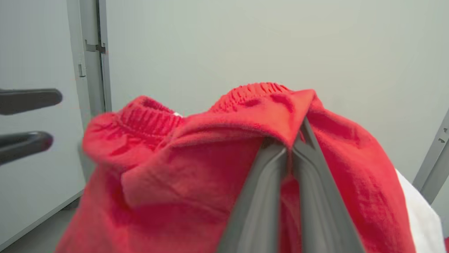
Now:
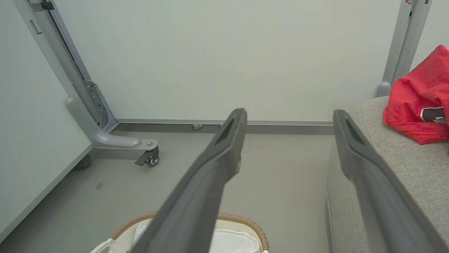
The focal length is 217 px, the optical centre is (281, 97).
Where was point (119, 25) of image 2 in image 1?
[158, 83]
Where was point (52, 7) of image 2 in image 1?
[104, 52]
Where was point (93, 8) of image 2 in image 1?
[140, 63]
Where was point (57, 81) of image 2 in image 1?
[80, 120]
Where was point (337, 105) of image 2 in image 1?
hidden
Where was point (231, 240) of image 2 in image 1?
out of view
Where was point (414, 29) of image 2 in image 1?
[443, 166]
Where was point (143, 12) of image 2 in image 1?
[184, 80]
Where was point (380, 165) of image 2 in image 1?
on the gripper
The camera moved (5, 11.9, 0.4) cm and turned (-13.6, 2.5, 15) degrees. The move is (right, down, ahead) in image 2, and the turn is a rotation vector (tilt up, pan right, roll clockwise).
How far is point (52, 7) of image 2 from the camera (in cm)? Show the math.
Same point in image 1: (104, 52)
Lens distortion: too large to triangulate
Depth ≈ 58.1 cm
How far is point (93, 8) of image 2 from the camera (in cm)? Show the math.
Same point in image 1: (140, 63)
Lens distortion: too large to triangulate
Depth ≈ 59.0 cm
